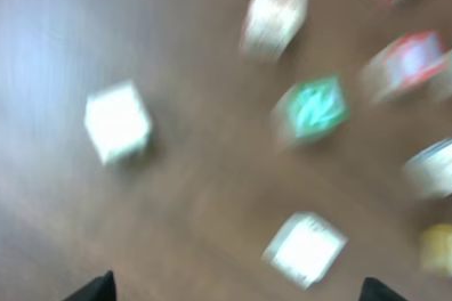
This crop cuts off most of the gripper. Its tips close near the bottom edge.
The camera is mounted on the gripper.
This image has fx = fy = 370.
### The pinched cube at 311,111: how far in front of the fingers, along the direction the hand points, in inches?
6.2 in

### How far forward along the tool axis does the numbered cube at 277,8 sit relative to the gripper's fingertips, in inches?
7.4 in

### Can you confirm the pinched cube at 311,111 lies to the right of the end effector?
yep

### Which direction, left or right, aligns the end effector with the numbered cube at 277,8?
right

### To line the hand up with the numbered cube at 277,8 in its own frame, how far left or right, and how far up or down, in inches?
right: 1.0 in; up: 2.4 in

